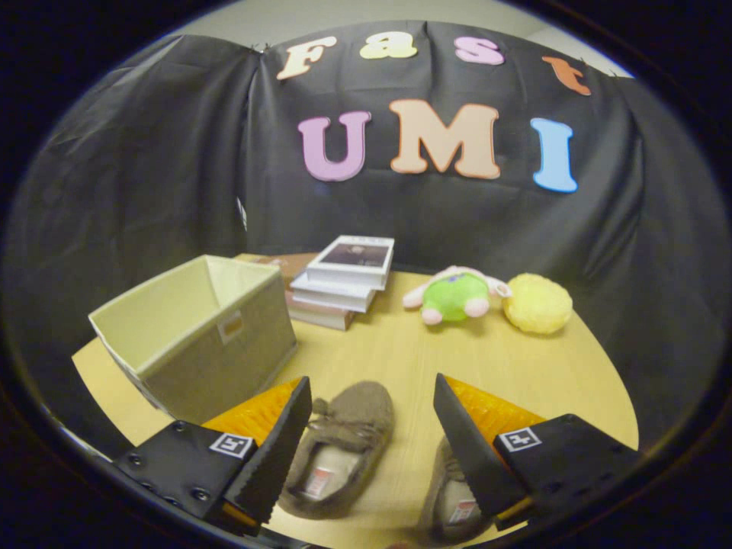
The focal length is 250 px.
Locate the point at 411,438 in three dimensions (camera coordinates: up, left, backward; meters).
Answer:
(-0.237, -0.055, -0.248)

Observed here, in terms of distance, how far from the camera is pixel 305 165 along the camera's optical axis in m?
0.905

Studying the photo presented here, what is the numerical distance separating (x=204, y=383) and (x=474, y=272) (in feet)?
1.643

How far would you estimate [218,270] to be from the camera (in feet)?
1.279

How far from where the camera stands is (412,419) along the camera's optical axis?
27.7 cm

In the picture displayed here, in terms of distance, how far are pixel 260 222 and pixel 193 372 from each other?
100.9 cm

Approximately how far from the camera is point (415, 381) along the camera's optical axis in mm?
344

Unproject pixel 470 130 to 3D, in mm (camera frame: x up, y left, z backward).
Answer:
(554, -339, -646)

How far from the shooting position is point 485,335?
1.423 ft

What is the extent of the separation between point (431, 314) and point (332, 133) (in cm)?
83.6

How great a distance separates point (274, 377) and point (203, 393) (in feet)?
0.512

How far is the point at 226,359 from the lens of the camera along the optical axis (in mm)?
248

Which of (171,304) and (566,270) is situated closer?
(171,304)

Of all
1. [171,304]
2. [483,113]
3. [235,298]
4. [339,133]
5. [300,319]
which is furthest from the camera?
[339,133]

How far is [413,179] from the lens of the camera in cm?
78.9

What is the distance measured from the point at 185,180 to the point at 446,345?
3.581 feet

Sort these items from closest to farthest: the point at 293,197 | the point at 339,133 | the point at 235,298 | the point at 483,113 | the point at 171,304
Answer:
the point at 235,298 < the point at 171,304 < the point at 483,113 < the point at 339,133 < the point at 293,197

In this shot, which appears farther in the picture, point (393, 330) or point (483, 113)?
point (483, 113)

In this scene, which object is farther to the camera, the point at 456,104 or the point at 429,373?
the point at 456,104

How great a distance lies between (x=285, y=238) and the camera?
1067 mm

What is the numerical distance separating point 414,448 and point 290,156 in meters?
1.124

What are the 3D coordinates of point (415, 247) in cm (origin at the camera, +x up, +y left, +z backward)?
(11.2, -17.6, -88.1)

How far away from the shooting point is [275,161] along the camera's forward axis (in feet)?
3.085
